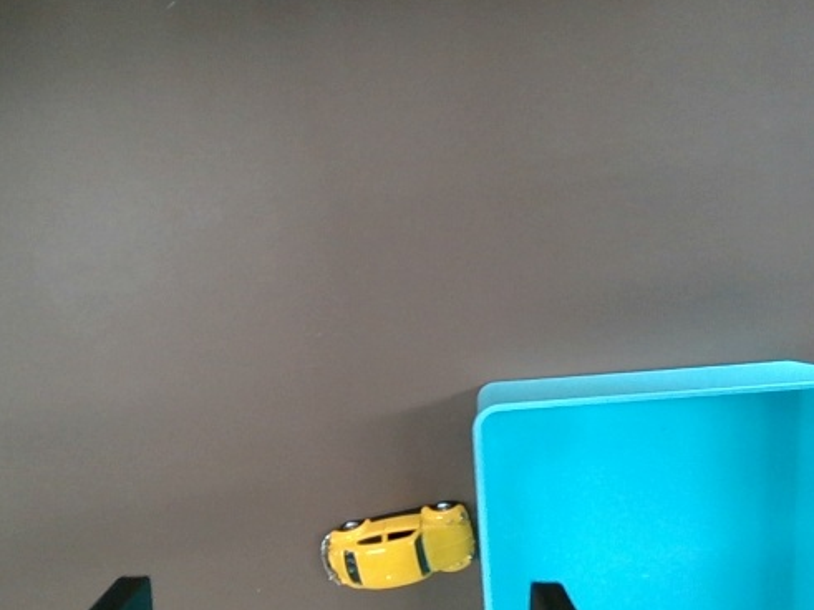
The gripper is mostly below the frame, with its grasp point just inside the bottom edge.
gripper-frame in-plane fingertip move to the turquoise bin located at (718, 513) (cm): right 24.4, down 7.8
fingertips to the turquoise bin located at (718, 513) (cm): 37.4
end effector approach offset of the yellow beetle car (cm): 26.5
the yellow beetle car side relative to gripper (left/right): right
